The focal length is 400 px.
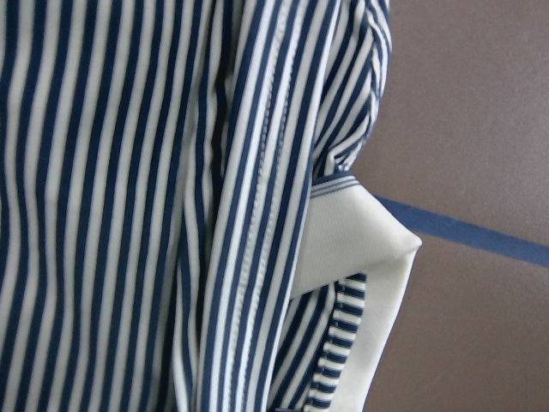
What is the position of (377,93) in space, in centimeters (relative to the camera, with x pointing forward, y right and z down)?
(14.2, 3.6, -4.0)

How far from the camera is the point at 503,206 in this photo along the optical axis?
0.182 meters

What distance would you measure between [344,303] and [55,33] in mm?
130

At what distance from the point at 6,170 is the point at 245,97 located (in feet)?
0.240

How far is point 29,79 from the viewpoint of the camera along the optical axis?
0.363 ft

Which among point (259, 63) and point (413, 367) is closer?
point (259, 63)

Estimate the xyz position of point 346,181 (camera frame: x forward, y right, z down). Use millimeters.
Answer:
(143, 25, -8)

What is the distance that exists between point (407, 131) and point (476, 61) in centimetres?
4.4

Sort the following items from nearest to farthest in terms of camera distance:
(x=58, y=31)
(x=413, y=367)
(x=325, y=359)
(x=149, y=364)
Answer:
(x=58, y=31) → (x=149, y=364) → (x=325, y=359) → (x=413, y=367)

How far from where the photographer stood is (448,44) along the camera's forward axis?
163 millimetres

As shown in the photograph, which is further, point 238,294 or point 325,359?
point 325,359

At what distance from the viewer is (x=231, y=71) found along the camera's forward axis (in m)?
0.126

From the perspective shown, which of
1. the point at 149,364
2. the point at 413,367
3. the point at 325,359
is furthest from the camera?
the point at 413,367

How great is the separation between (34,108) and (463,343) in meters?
0.197

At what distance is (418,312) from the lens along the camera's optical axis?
176 mm

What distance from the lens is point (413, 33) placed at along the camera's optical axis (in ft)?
0.516

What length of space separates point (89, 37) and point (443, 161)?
0.460ft

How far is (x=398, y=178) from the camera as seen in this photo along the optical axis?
0.538 ft

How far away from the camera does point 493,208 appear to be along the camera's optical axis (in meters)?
0.181

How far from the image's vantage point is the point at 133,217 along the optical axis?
125 millimetres

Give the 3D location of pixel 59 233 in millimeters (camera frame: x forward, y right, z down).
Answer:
(120, -65, 9)
